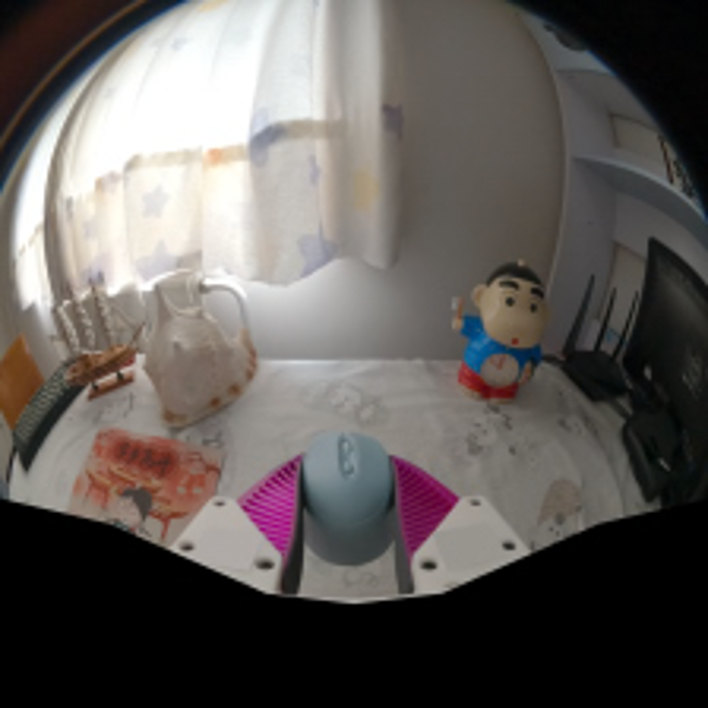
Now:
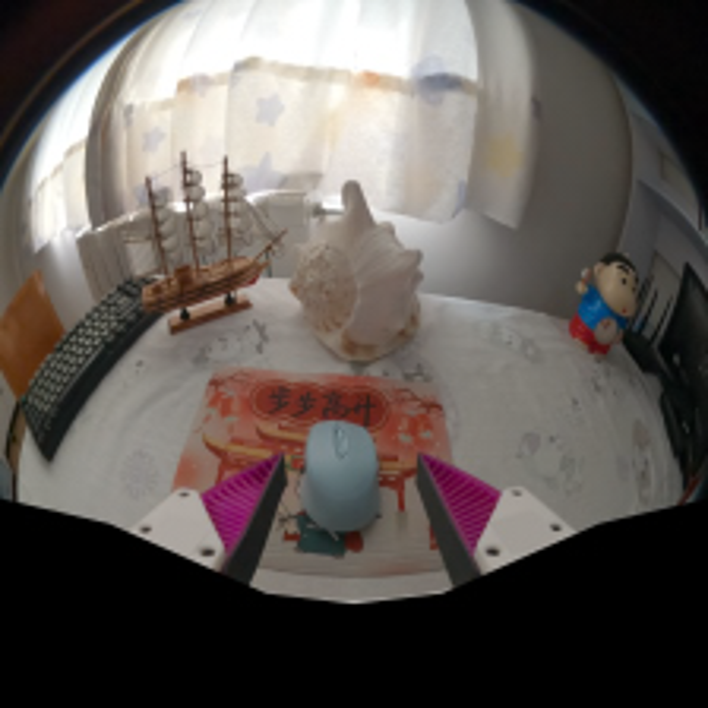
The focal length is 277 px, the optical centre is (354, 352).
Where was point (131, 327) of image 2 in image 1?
[67, 393]
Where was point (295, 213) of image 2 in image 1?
[182, 293]
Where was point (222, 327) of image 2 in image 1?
[113, 396]
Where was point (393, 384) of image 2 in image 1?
[189, 447]
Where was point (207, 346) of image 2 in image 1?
[102, 410]
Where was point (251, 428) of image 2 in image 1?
[106, 466]
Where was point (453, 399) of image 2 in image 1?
[234, 465]
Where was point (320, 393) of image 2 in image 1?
[143, 449]
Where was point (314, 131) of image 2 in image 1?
[194, 212]
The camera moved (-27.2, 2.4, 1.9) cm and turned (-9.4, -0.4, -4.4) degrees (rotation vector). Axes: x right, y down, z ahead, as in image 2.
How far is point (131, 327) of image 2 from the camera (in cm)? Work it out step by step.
Same point in image 1: (67, 393)
Lens distortion: too large to triangulate
Estimated depth ≈ 29.0 cm
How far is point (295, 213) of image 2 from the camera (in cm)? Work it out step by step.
Same point in image 1: (182, 293)
Lens distortion: too large to triangulate
Estimated depth ≈ 51.3 cm
